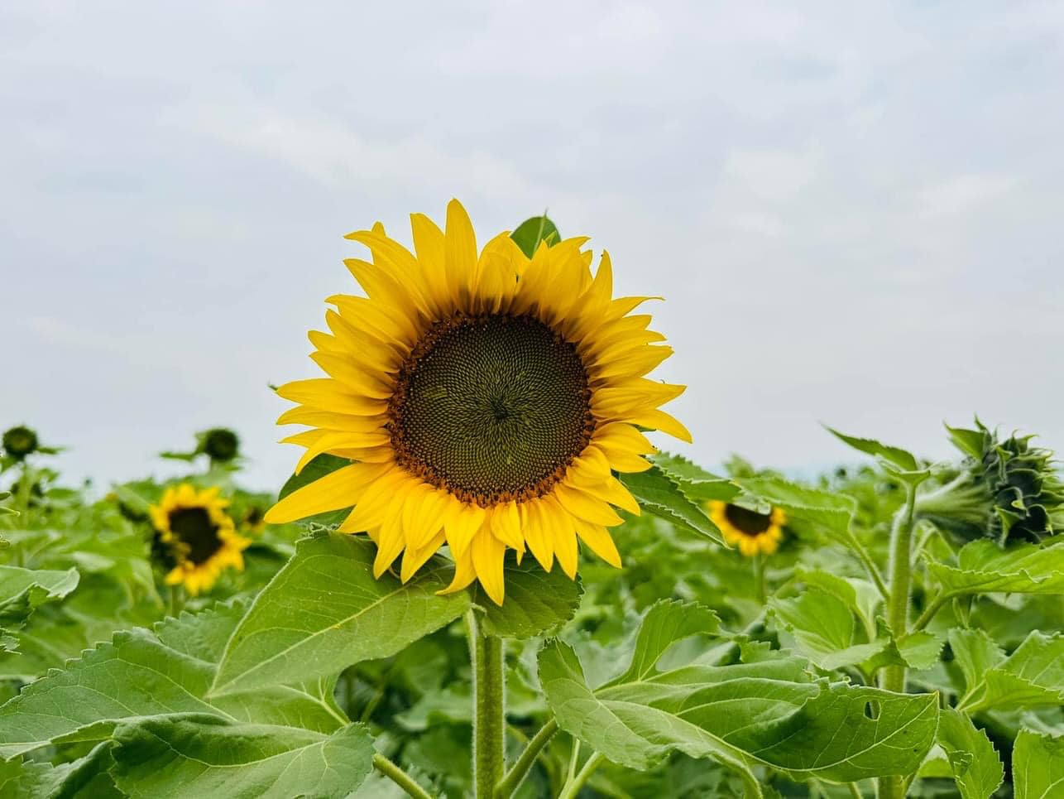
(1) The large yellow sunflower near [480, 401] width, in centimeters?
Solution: I'd say 20.9 cm.
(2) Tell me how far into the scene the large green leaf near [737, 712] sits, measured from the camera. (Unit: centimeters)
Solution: 70.8 cm or so.
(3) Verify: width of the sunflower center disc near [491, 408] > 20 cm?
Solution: nope
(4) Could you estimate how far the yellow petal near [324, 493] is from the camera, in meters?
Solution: Roughly 0.736 m from the viewpoint.
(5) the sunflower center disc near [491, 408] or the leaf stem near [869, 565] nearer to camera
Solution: That would be the sunflower center disc.
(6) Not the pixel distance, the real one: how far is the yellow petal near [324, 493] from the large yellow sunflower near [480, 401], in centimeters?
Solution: Roughly 9.9 cm.
